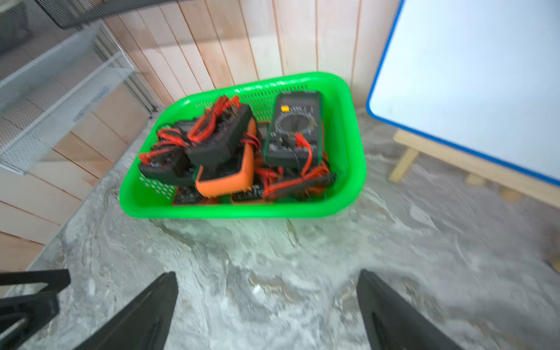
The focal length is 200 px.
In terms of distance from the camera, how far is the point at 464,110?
229 millimetres

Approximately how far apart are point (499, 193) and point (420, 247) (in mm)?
137

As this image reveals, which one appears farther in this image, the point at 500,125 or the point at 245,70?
the point at 245,70

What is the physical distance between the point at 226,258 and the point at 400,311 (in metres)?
0.294

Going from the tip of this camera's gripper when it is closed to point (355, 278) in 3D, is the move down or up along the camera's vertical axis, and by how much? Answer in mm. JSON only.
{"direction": "down", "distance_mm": 82}

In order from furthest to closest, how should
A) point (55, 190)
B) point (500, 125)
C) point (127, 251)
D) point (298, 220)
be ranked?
point (55, 190), point (127, 251), point (298, 220), point (500, 125)

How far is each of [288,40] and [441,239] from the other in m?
0.412

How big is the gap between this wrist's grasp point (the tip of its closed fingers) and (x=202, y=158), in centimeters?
20.4

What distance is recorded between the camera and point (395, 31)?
252mm

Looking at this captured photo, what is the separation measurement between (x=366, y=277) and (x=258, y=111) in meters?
0.380

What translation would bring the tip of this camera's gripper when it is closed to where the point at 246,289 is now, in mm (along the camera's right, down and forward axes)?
(-34, 111, 196)

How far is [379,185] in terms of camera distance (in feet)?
1.058

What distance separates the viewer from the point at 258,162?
1.020 feet

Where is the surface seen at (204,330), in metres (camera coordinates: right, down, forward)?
(-0.092, 0.207, 0.276)

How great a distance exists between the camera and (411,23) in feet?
0.782

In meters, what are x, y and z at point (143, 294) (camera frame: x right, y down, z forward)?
(-0.049, 0.044, 0.076)

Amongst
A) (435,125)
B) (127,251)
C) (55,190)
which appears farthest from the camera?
(55,190)

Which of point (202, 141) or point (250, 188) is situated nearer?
point (202, 141)

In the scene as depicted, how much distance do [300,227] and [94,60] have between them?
2.041ft

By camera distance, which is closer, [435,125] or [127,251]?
[435,125]

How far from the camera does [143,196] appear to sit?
0.325 m

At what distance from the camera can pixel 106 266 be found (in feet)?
1.219

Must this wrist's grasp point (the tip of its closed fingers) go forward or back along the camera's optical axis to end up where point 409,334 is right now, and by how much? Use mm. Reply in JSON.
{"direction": "back", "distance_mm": 31}

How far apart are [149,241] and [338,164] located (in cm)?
37.3

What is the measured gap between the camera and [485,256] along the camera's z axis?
0.793 feet

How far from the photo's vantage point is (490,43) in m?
0.199

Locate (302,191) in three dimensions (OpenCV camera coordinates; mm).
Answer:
(45, 24, 266)
